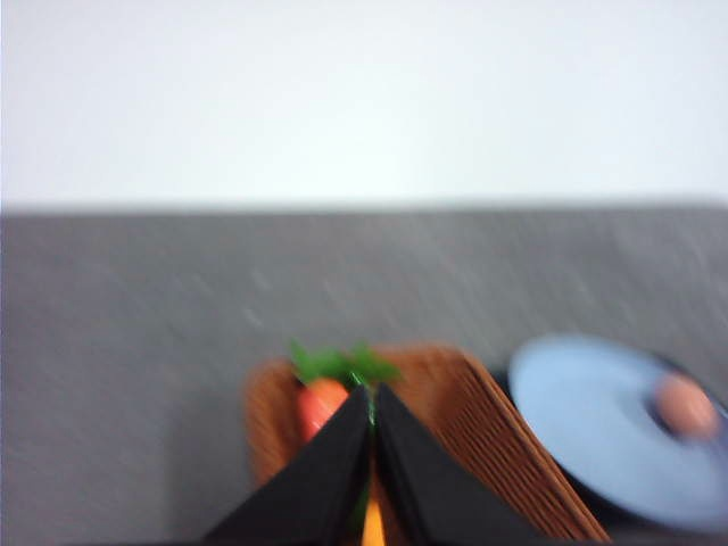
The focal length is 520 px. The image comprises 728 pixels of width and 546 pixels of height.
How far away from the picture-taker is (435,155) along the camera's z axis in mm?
832

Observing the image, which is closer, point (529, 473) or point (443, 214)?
point (529, 473)

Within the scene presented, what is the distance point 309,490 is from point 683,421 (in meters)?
0.494

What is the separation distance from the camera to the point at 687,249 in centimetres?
85.2

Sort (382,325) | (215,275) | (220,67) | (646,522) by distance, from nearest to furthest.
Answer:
(646,522) < (382,325) < (215,275) < (220,67)

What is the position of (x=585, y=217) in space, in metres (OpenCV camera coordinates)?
(0.365, -0.096, 0.916)

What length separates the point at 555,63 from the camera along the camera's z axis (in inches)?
31.72

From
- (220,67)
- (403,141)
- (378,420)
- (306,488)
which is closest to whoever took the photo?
(306,488)

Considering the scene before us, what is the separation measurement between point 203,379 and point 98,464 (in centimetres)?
10.8

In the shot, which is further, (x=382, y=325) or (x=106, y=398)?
(x=382, y=325)

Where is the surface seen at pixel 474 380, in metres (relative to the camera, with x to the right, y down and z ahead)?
(0.078, 0.088, 0.421)

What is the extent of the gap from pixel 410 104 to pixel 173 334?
0.480 meters

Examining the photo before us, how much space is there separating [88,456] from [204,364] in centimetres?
12.2

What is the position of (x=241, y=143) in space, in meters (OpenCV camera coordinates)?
(-0.195, -0.183, 0.736)

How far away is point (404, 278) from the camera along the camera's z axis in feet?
2.167

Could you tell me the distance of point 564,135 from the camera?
34.61 inches

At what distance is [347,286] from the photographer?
62.8 centimetres

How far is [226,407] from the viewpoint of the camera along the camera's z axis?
0.443 m

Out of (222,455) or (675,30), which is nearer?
(222,455)

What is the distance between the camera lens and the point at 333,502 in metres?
0.077

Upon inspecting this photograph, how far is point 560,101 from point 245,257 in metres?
0.563

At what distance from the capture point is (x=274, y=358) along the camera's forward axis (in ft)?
1.647

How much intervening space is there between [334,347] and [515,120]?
522 millimetres
